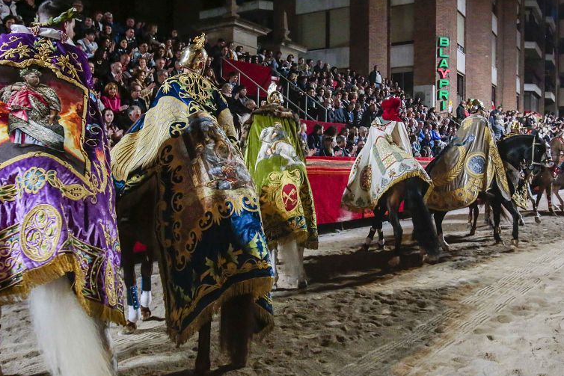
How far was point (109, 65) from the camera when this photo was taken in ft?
32.3

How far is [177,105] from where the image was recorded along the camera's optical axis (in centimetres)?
363

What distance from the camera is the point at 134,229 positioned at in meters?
4.05

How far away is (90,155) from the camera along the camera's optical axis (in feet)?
8.95

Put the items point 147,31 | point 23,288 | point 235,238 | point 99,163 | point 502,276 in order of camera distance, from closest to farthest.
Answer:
point 23,288 < point 99,163 < point 235,238 < point 502,276 < point 147,31

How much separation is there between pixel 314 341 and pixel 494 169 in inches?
214

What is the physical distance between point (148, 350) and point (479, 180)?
6.00 meters

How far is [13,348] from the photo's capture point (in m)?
4.38

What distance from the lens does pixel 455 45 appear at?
86.3 ft

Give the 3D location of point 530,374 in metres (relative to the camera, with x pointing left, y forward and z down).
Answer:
(-1.81, 3.63, 1.35)

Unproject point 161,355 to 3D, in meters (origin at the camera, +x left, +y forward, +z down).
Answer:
(0.95, 4.11, 1.32)

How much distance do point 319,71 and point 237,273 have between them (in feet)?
56.7

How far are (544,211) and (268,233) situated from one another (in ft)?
39.7

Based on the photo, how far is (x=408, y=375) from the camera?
146 inches

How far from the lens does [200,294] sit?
10.6ft

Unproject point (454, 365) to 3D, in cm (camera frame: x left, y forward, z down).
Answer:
(-132, 386, 136)

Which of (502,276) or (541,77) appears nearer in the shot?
(502,276)

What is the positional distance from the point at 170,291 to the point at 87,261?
0.99 meters

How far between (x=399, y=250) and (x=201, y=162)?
4.82 m

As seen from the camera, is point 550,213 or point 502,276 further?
point 550,213

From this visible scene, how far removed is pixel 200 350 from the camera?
3522 mm

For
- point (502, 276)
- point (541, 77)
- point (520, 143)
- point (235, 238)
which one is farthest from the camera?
point (541, 77)

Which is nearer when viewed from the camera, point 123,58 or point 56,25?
point 56,25
